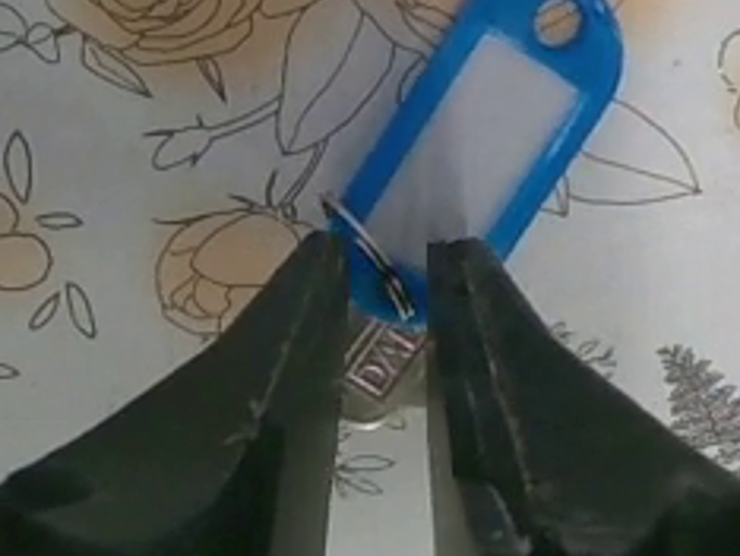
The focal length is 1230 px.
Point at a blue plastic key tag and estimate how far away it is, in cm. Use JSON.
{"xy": [475, 150], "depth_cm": 15.3}
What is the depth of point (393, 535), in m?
0.165
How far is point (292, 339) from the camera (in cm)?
10.6
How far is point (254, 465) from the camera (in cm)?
8.0
